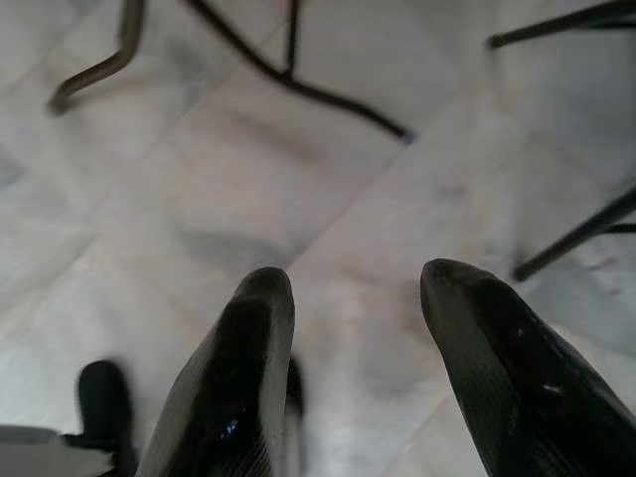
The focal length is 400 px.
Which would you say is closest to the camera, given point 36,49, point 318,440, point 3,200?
point 318,440

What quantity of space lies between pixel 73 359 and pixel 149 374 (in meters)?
0.124

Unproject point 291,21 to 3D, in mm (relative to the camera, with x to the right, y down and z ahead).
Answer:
(-43, -350, 654)

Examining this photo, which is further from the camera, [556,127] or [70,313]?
[556,127]

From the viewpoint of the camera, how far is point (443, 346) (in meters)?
0.089

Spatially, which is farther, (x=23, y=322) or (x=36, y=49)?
(x=36, y=49)

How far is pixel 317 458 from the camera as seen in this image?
59.5 cm

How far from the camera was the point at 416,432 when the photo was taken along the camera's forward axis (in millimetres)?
601

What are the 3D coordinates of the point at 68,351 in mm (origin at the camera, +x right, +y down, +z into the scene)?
(-390, 183, 620)

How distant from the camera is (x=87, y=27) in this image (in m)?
0.801

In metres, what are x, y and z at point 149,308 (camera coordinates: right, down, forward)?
(-0.266, 0.118, 0.630)

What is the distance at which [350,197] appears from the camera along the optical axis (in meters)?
0.666

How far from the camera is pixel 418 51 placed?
828 mm

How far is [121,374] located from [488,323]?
0.669 meters

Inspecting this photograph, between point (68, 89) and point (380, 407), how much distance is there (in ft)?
2.362

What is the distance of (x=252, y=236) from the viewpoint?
65.2 centimetres

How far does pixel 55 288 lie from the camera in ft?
2.093

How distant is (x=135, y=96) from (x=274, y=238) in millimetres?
385

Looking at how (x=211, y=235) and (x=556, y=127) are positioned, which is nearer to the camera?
(x=211, y=235)

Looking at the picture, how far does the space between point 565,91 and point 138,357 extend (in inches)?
38.22

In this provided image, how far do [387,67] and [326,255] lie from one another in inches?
16.97

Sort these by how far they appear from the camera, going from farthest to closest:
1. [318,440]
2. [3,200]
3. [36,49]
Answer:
[36,49] > [3,200] > [318,440]

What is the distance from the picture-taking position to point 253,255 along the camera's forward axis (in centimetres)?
64.5
